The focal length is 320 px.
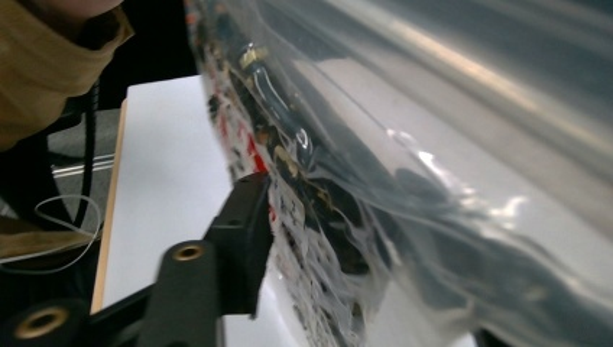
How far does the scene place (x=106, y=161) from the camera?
131.1 centimetres

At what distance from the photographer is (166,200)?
1.089ft

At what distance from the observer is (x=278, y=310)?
0.835 feet

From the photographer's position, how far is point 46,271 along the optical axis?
35.4 centimetres

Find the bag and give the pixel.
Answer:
(405, 180)

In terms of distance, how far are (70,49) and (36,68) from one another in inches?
1.38

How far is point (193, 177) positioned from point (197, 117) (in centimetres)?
11.2

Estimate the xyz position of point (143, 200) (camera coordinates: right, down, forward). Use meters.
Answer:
(-0.172, 0.028, 0.332)

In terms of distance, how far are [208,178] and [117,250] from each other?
0.370ft

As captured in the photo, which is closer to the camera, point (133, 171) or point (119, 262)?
point (119, 262)

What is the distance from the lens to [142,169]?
36.3 centimetres

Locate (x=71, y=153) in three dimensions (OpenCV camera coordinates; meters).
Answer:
(-0.977, -0.081, 1.299)

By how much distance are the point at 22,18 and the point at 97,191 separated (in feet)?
3.76

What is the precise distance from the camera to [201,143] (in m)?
0.39

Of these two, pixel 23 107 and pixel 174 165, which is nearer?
pixel 23 107

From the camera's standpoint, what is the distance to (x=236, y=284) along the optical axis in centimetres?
6.8

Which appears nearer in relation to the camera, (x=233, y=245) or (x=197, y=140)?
(x=233, y=245)

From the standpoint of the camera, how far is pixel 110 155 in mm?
1335
